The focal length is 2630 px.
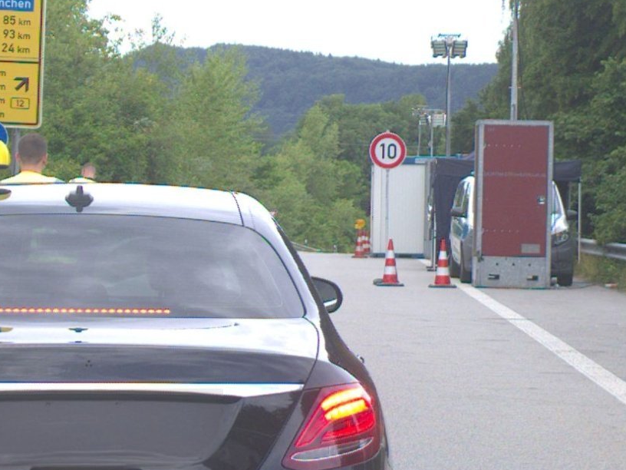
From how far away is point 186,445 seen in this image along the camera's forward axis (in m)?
6.96

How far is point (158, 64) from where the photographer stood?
72.1m

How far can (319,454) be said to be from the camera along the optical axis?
706 cm

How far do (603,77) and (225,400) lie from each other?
55.2 meters

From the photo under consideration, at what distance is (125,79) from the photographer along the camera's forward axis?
62.6 meters

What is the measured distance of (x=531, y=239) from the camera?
1673 inches

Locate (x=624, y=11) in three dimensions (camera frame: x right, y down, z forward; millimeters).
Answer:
(7251, -5164, 61425)

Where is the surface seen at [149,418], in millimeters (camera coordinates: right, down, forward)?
(-433, 485, 6964)

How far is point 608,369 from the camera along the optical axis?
72.6 feet

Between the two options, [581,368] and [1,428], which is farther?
[581,368]

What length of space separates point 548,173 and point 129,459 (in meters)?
35.7

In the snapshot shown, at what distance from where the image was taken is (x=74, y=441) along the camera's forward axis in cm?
703

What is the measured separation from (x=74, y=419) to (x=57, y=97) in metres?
46.3

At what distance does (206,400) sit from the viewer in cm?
692

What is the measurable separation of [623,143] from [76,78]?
13.1 metres

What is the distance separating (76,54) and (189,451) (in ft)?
185

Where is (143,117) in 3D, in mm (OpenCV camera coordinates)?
(-4147, -2855, 63934)

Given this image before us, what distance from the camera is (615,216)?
49264mm

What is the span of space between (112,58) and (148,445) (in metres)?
58.5
